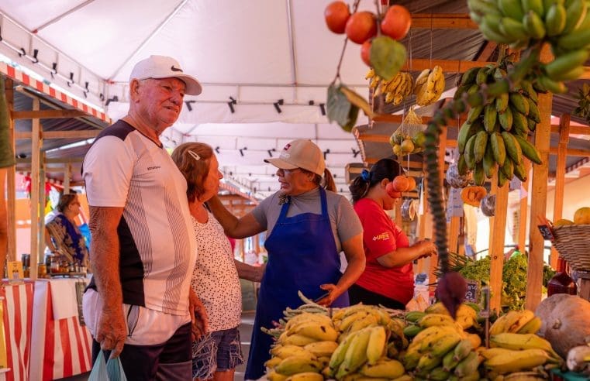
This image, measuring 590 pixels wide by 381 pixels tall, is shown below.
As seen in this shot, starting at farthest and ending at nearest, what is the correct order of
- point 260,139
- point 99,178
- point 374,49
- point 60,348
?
point 260,139 → point 60,348 → point 99,178 → point 374,49

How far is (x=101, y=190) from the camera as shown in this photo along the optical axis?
243cm

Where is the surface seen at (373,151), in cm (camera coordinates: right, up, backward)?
(110, 55, -862)

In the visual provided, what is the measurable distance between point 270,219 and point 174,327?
114cm

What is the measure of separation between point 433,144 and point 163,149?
173 cm

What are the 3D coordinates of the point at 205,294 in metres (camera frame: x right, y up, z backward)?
(-0.47, -0.55, -3.22)

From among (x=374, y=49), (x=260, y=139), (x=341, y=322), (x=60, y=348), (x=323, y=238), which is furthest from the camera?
(x=260, y=139)

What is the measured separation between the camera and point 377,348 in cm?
173

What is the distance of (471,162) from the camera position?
2654mm

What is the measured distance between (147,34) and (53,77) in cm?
112

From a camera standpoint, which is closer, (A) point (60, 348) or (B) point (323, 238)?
(B) point (323, 238)

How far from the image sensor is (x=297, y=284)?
3389mm

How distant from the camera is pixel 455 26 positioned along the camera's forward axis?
3594 mm

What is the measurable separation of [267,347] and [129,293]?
1.16 m

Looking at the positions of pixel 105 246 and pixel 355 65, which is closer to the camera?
pixel 105 246

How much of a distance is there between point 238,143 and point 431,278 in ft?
23.6

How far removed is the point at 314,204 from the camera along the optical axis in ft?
11.6

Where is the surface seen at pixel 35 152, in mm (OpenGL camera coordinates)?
(-2727, 403, -6430)

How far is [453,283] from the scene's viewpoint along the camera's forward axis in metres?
1.35

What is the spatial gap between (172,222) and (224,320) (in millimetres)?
869

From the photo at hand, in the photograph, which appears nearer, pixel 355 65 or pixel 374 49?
pixel 374 49

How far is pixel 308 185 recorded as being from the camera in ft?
11.6

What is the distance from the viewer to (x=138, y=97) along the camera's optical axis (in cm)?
275
